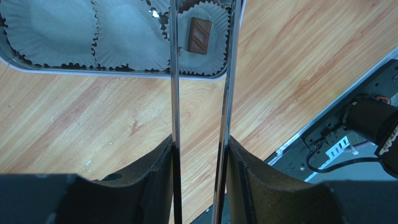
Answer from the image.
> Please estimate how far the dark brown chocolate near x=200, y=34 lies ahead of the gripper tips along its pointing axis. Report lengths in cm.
11.1cm from the fingertips.
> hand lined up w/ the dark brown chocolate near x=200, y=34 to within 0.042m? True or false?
True
